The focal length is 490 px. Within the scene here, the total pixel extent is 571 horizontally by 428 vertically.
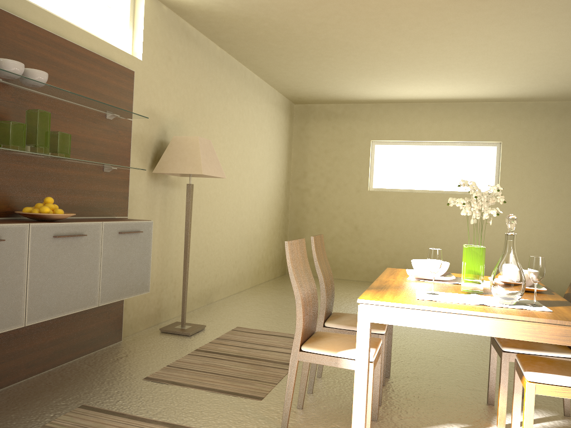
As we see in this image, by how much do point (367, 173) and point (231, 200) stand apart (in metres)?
2.95

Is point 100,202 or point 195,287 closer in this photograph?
point 100,202

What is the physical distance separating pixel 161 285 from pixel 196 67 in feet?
7.49

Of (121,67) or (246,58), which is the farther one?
(246,58)

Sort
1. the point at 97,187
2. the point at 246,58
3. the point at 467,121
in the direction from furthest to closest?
the point at 467,121
the point at 246,58
the point at 97,187

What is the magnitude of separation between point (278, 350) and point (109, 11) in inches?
122

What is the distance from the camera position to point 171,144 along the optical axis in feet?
14.6

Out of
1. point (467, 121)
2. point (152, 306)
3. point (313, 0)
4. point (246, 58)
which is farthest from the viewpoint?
point (467, 121)

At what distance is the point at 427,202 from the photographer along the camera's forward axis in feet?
26.3

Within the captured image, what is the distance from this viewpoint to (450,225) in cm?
791

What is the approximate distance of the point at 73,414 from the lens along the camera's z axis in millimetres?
2707

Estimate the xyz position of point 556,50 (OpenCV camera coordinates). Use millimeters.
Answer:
(2869, -1728, 5240)

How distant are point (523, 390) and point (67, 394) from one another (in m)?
2.93

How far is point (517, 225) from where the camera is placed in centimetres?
762

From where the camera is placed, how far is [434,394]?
3293mm

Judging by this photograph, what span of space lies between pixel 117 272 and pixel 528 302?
260cm

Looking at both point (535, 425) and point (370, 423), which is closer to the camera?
point (370, 423)

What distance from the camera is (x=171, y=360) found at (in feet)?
12.2

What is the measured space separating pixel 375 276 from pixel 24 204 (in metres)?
6.15

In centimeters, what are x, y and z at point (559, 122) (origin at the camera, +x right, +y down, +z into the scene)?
(412, -137, 745)

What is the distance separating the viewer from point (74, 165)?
3.50 meters

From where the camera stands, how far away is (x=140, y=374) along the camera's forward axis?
133 inches

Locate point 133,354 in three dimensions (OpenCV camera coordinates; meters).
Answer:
(-1.17, 1.08, 3.82)
